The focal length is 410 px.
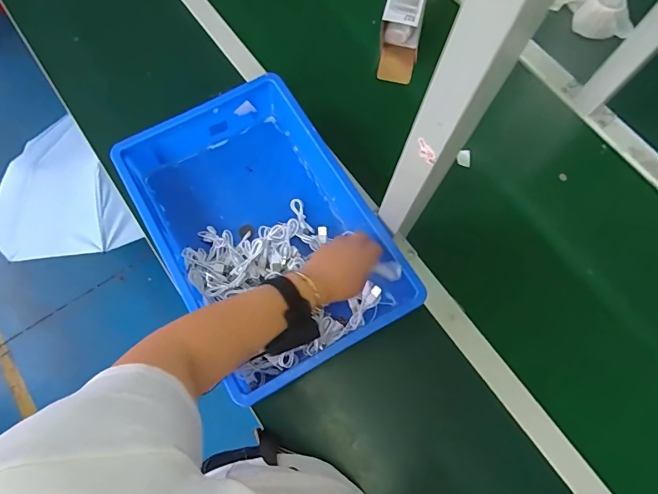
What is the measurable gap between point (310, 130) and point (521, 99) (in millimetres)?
367

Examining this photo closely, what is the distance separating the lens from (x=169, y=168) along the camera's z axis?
0.690 m

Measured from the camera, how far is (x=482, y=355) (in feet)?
2.042

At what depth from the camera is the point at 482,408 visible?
623mm

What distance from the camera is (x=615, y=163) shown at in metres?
0.735

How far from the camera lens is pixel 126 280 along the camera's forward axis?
1.436m

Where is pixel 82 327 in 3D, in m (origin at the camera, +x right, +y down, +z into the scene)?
(-0.918, 0.299, 1.421)

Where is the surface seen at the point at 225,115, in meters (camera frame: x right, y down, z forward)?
(-0.175, -0.214, 0.678)

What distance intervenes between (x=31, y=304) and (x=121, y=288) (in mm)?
326

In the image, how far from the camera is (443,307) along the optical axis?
628mm

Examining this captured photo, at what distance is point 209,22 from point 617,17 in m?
0.785

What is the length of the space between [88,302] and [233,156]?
1.074 meters

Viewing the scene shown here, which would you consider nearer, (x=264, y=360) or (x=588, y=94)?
(x=264, y=360)

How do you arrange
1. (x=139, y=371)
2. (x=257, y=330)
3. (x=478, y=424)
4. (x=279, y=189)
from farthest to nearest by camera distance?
(x=279, y=189) > (x=478, y=424) > (x=257, y=330) > (x=139, y=371)

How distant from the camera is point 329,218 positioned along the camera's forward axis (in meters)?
0.669

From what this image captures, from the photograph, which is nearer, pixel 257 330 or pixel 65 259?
pixel 257 330

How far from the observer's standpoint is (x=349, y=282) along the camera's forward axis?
502mm

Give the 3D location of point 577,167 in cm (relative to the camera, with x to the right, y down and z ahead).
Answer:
(41.9, -13.3, 74.7)

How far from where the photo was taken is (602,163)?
73.8 cm

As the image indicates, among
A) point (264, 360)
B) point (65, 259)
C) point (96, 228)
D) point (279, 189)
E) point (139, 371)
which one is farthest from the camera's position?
point (65, 259)

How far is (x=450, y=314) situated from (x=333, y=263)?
9.12 inches

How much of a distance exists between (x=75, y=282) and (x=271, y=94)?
3.754 feet

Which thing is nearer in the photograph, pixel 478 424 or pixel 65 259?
pixel 478 424
